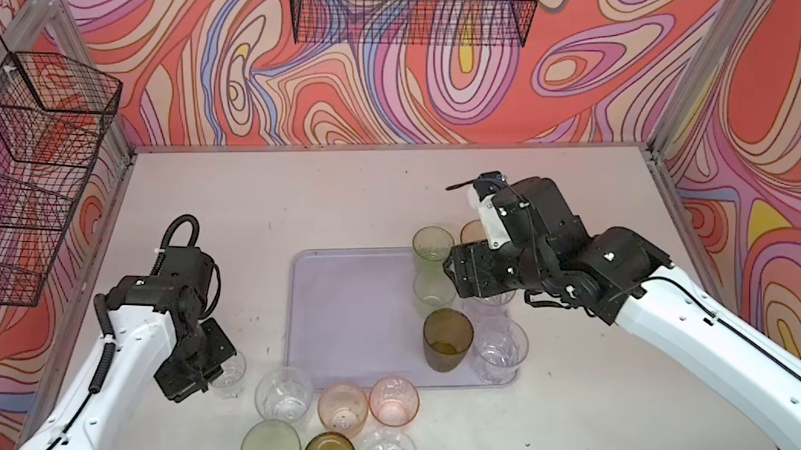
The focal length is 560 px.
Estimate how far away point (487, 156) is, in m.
1.219
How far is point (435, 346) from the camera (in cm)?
92.6
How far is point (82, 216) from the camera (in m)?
1.106
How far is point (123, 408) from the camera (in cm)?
49.0
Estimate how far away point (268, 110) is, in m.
1.194
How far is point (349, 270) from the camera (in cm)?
102.3
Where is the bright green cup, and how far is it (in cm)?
(434, 243), 97.9 cm
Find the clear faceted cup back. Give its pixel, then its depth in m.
(502, 350), 0.922 m
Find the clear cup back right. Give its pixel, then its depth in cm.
(484, 307), 96.7 cm
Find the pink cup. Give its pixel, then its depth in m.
(394, 401), 0.870 m
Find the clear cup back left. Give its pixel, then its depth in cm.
(286, 393), 86.9 cm
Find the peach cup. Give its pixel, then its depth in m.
(343, 407), 0.862 m
